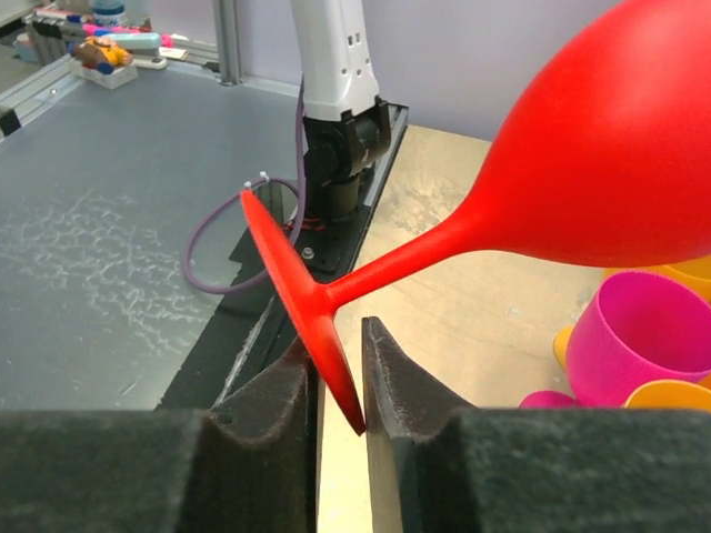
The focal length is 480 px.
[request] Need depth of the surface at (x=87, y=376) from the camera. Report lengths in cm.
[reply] 41.7
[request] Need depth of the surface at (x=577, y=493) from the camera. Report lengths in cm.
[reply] 3.1
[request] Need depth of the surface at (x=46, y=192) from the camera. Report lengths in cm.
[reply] 57.6
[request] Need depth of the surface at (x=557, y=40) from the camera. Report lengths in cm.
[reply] 66.3
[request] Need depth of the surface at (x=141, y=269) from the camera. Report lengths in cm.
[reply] 50.7
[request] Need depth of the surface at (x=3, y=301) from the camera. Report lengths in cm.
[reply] 46.3
